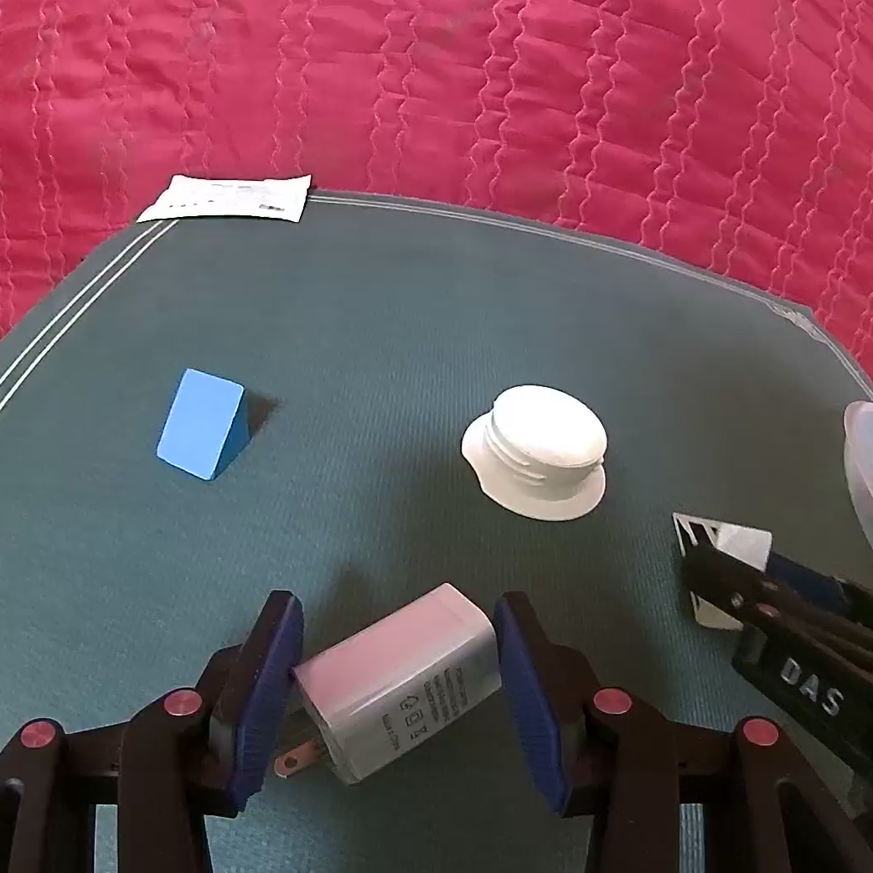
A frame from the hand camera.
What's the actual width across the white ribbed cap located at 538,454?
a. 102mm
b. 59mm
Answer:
b
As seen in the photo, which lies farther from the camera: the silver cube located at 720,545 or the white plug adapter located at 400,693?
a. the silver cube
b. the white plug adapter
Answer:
a
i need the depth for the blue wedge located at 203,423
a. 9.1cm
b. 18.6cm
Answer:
b
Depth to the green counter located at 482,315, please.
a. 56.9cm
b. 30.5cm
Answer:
b
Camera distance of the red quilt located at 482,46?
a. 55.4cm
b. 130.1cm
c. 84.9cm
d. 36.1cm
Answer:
d
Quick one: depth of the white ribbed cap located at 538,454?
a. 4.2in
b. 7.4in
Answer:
b
